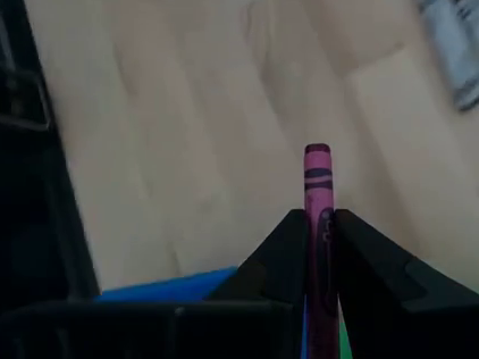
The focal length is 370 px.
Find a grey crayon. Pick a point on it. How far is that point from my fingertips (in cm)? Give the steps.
Where the fingertips would meet: pixel (322, 219), depth ≈ 10.9 cm
Grey crayon: pixel (461, 67), depth ≈ 21.6 cm
Forward = object depth - fingertip depth = 21.6 - 10.9 = 10.7 cm
Right of the fingertips ≈ 9.2 cm
Down from the fingertips ≈ -7.1 cm
Distance = √(forward² + right² + down²) = √(10.7² + 9.2² + (-7.1)²) = 15.8 cm
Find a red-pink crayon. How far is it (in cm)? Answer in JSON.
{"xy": [322, 335], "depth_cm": 8.6}
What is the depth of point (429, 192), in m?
0.213
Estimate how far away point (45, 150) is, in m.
0.259
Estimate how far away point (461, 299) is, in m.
0.057
